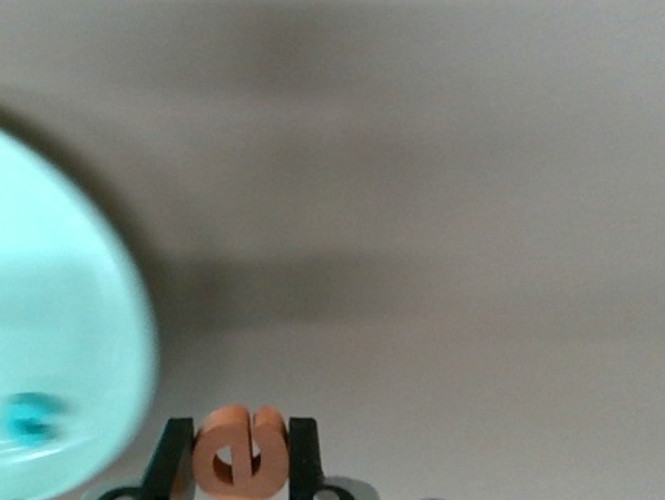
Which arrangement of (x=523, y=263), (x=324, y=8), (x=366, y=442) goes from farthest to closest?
(x=366, y=442) → (x=523, y=263) → (x=324, y=8)

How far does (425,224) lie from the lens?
242mm

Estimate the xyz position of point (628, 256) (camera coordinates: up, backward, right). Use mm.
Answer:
(-3, -257, 121)

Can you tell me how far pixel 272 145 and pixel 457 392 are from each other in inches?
5.69

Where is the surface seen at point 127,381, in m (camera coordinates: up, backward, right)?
(-0.054, -0.239, -0.084)

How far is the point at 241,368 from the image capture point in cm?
26.8

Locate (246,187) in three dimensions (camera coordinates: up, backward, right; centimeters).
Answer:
(2.4, -22.9, -3.4)

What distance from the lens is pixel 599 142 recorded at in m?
0.233

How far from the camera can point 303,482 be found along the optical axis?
0.128 m

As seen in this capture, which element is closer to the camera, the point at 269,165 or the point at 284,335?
the point at 269,165

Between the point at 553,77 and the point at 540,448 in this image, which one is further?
the point at 540,448

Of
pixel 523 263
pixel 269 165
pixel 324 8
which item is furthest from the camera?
pixel 523 263

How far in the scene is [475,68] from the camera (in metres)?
0.216

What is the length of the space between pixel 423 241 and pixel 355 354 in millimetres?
61

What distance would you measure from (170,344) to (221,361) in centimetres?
2.4

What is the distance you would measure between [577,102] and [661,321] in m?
0.111

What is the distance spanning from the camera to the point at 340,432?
0.948 feet

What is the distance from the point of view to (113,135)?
215 mm

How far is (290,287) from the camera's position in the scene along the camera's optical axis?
0.251 m

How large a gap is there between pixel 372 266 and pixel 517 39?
101 mm

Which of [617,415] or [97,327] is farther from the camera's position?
[617,415]

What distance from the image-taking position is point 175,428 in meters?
0.151

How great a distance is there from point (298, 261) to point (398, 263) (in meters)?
0.041
